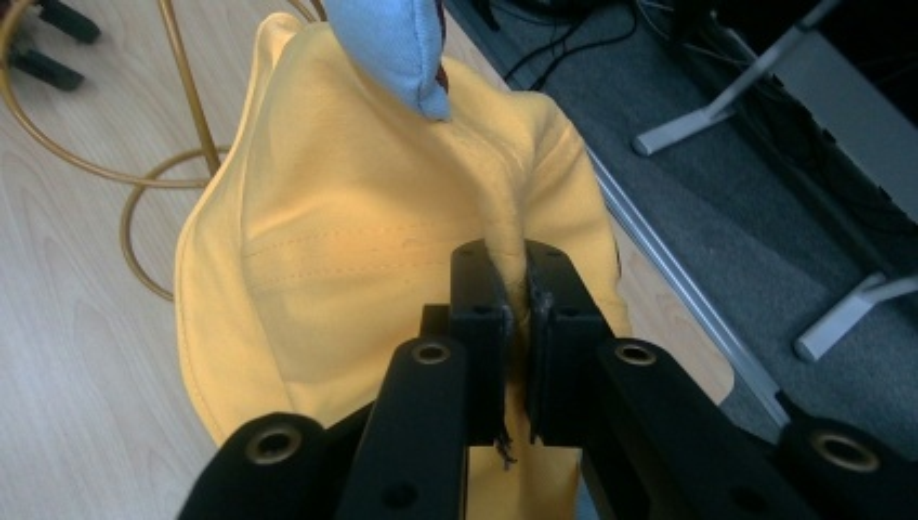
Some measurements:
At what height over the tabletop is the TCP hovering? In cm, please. ~29.7 centimetres
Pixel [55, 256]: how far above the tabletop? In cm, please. ~0.0 centimetres
